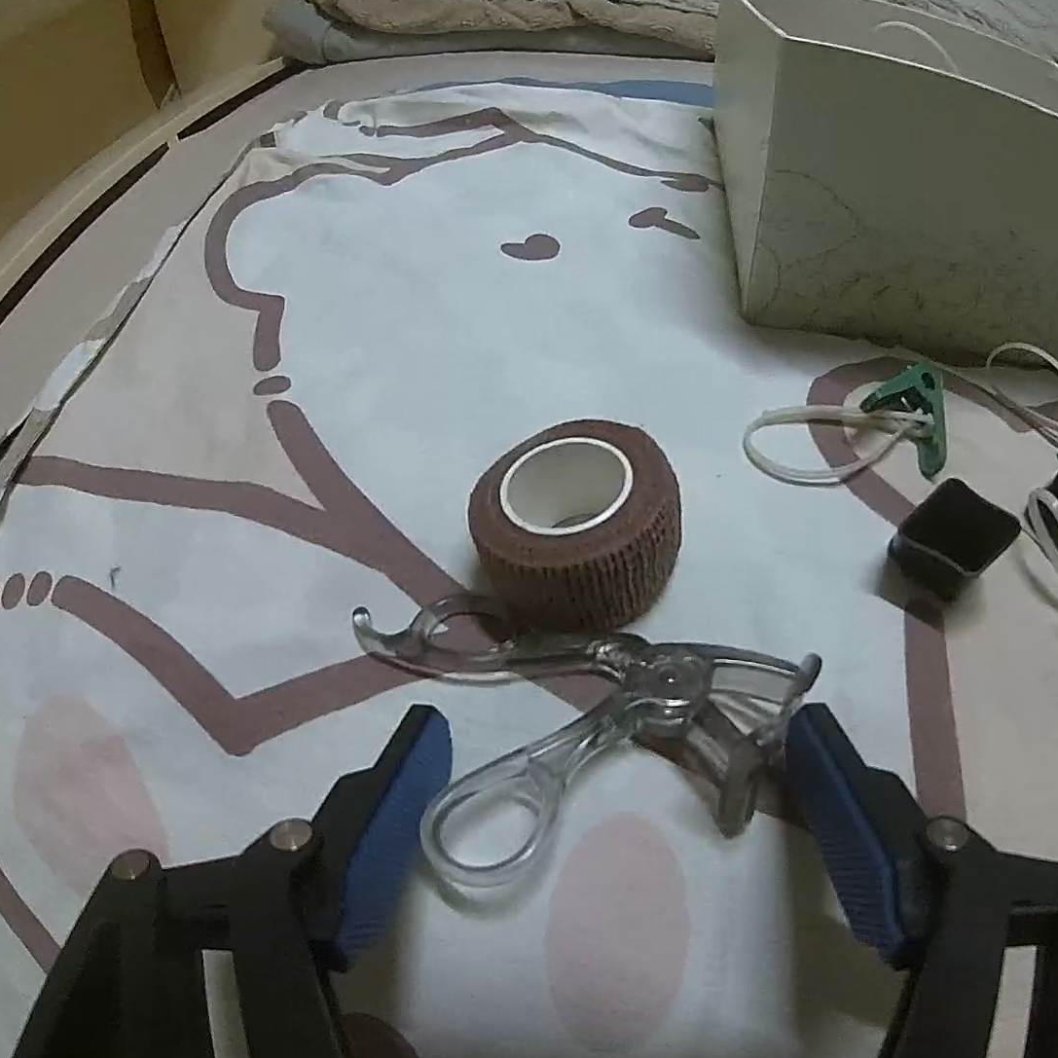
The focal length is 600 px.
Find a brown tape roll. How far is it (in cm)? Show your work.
Pixel: (578, 516)
Endpoints: (487, 576), (676, 481)
Apparent size = √((676 − 487)² + (576 − 481)²) = 212 px
True size ≈ 4.4 cm
Depth = focal length × true size ÷ apparent size = 600 × 4.4 ÷ 212 = 12.5 cm
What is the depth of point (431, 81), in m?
0.417
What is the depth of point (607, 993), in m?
0.090
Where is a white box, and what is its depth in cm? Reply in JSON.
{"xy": [930, 208], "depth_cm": 15.2}
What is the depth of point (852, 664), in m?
0.129
